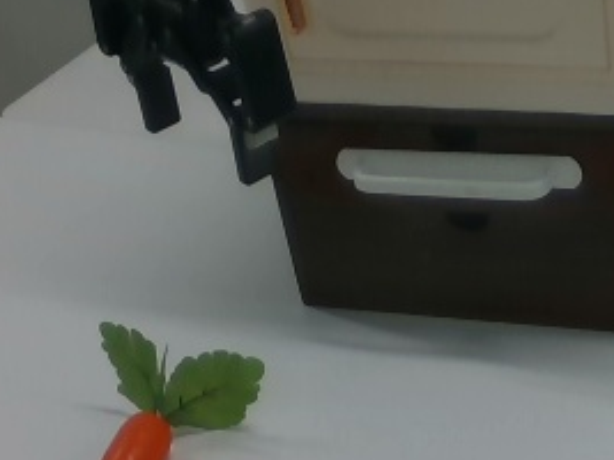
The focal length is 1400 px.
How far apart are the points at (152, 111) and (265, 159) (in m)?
0.098
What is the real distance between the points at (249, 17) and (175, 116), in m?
0.146
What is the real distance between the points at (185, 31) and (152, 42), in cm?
4.1
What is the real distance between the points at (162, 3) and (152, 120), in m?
0.102
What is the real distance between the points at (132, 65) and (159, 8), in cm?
6.4
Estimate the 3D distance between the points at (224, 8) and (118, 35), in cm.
11.4
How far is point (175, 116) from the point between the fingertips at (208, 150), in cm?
4.5
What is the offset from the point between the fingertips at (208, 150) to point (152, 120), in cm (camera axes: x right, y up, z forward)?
-3.6, 1.9, 1.8
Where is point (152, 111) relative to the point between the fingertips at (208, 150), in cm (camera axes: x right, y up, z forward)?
-3.6, 2.4, 1.6
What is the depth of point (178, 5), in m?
0.735
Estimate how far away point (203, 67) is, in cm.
74.2
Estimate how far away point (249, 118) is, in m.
0.732
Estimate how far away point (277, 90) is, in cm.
74.0
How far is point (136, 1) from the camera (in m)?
0.765
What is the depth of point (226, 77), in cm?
74.7
